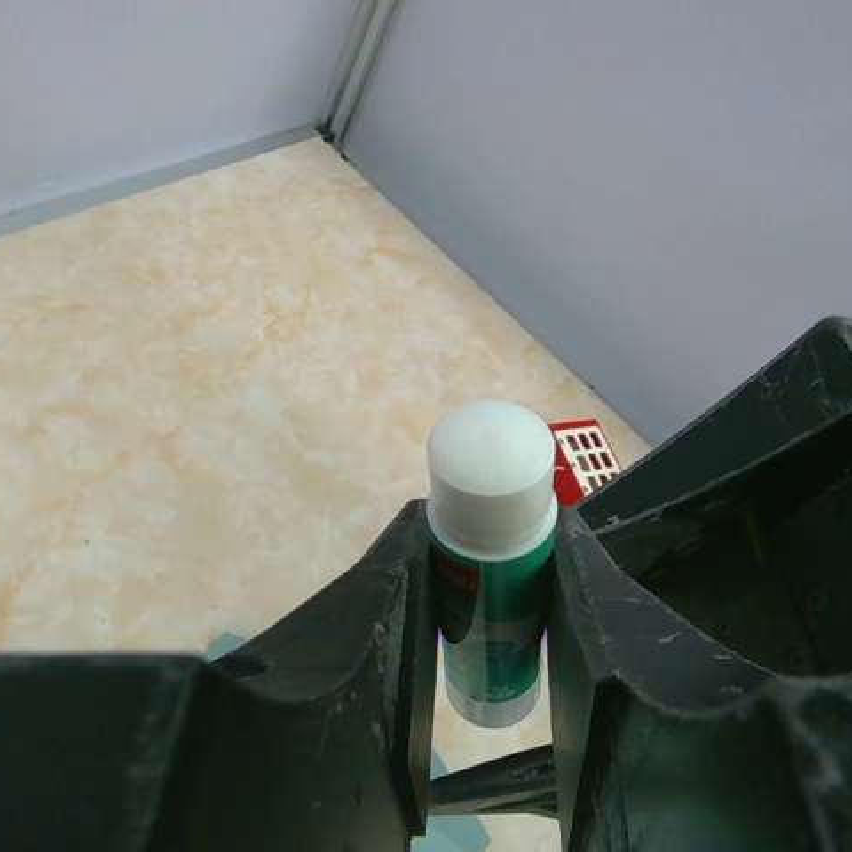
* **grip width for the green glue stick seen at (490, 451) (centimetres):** 1.7
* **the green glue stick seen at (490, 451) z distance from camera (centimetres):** 10.5
